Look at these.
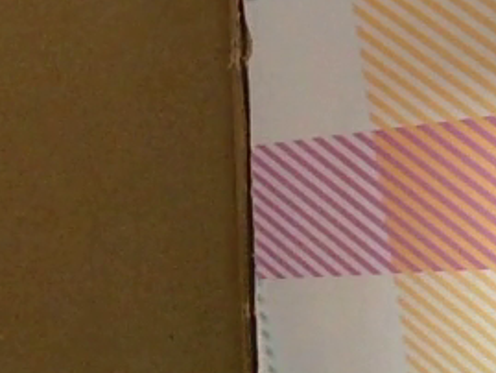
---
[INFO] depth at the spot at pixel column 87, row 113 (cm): 11.9
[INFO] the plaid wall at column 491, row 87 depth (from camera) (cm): 39.4
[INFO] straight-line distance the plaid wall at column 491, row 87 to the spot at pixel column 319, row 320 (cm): 17.8
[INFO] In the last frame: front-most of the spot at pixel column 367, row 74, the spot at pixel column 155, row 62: spot at pixel column 155, row 62
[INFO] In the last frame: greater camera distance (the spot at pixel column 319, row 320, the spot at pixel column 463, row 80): spot at pixel column 319, row 320
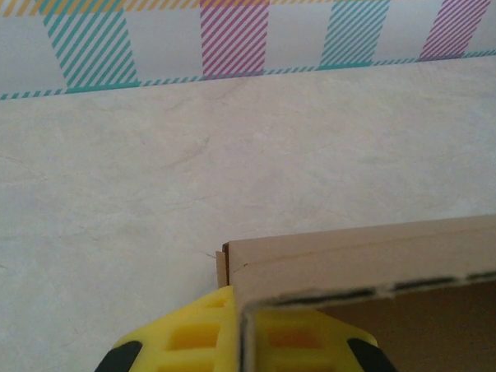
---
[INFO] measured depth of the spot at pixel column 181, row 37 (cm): 39.9
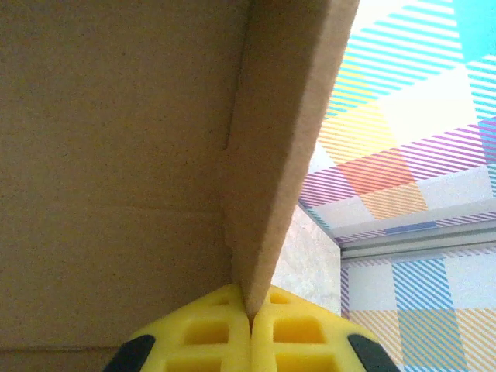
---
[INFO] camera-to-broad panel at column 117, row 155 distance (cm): 12.2
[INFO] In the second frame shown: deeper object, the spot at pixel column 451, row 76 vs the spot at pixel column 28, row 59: spot at pixel column 451, row 76
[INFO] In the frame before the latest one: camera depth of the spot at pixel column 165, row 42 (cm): 39.9
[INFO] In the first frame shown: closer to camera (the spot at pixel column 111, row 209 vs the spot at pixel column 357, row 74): spot at pixel column 111, row 209
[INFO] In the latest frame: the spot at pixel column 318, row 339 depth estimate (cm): 6.7
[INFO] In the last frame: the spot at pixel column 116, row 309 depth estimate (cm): 14.5
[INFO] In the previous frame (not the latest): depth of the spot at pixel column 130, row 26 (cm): 37.5
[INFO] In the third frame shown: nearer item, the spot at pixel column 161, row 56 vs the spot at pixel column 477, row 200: spot at pixel column 161, row 56
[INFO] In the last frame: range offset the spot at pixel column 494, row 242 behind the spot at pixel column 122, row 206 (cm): 37.0
